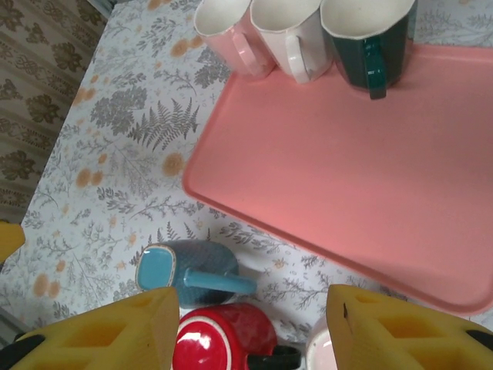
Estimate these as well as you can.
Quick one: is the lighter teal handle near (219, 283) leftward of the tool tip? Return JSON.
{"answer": true}
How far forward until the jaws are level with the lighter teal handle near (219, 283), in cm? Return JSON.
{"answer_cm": 16}
